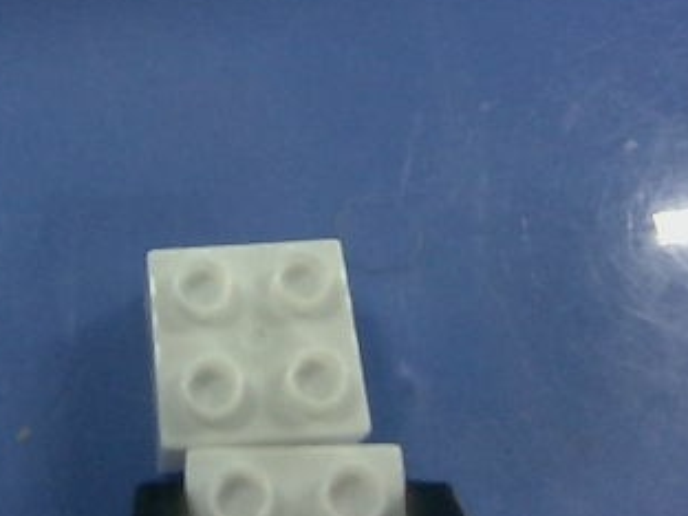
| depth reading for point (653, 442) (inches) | 7.3 |
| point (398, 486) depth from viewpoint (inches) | 5.9 |
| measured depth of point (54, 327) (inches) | 6.8 |
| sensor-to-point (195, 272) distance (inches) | 6.3 |
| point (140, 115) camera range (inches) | 7.6 |
